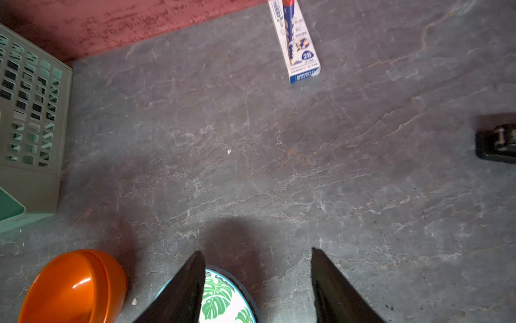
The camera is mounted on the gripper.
The lateral offset of the leaf-print bowl seen at (228, 305) from the gripper fingertips is 1.2 inches left.
In the end effector frame, the vertical misalignment between the approach axis and the leaf-print bowl seen at (228, 305) is 5.8 inches down.
The gripper's remaining advance to be level with the leaf-print bowl seen at (228, 305) is 2.1 inches.
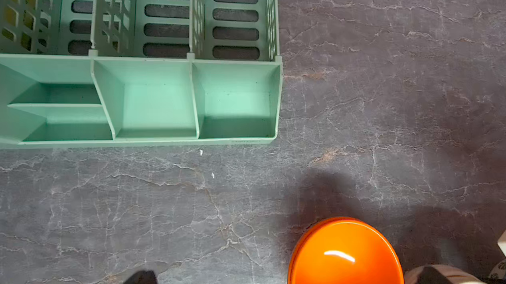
The lateral offset of the green organizer seen at (121, 65) from the gripper fingertips is 5.8 inches left.
In the end effector frame, the vertical misalignment between the approach axis and the green organizer seen at (121, 65) is 1.0 inches up.
The gripper's remaining advance to be level with the orange bowl seen at (344, 273) is 5.3 inches.
